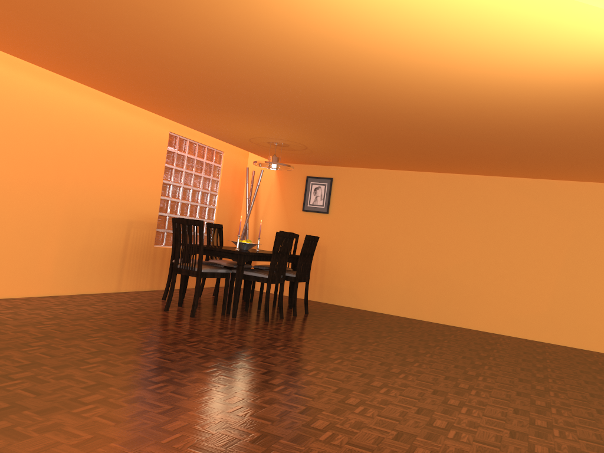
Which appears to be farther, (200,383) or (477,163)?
(477,163)

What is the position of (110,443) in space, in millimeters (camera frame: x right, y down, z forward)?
(-632, 718, 1728)

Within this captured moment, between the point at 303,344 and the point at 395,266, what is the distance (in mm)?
2689

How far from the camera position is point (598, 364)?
4511 mm

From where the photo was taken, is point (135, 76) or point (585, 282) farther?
point (585, 282)

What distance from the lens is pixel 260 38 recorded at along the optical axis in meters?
2.60

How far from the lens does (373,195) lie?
6364 mm

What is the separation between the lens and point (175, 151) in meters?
5.76

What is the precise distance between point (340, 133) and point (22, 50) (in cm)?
249

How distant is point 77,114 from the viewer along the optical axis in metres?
4.50

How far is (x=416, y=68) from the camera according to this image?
2738mm

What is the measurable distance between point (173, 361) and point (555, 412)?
2.08 meters

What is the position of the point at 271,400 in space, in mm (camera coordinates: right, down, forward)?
(-142, 796, 2398)

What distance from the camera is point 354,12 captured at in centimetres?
218

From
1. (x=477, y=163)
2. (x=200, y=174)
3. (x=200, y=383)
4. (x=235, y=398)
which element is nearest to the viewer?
(x=235, y=398)

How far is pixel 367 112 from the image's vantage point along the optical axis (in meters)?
3.78

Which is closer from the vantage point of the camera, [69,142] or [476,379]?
[476,379]

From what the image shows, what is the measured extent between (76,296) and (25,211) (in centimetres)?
88

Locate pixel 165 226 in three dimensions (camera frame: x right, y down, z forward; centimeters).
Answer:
(-150, 0, 573)

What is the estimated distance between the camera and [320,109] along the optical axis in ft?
12.6

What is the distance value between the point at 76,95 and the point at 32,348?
2.51 metres

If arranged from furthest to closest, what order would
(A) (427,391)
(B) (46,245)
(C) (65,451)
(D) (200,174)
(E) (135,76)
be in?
(D) (200,174) → (B) (46,245) → (E) (135,76) → (A) (427,391) → (C) (65,451)

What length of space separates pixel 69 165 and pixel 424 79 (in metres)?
3.12
